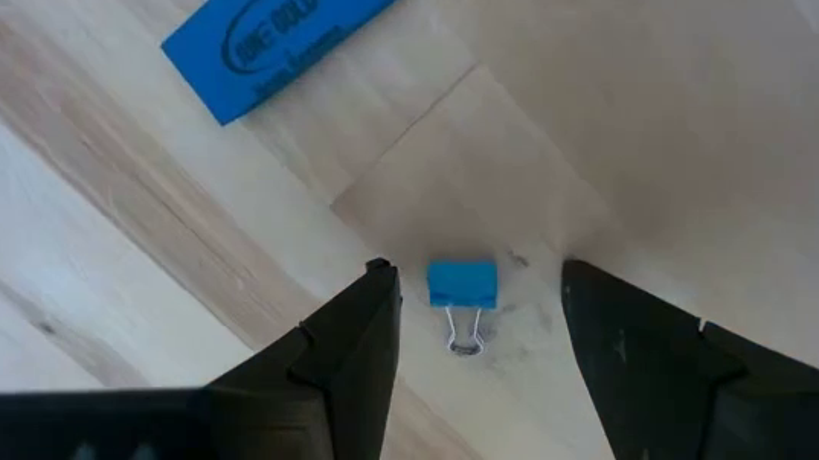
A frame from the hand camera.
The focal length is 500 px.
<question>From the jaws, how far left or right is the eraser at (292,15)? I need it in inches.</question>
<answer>left 1.4 in</answer>
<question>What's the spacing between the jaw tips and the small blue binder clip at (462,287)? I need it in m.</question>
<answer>roughly 0.004 m</answer>
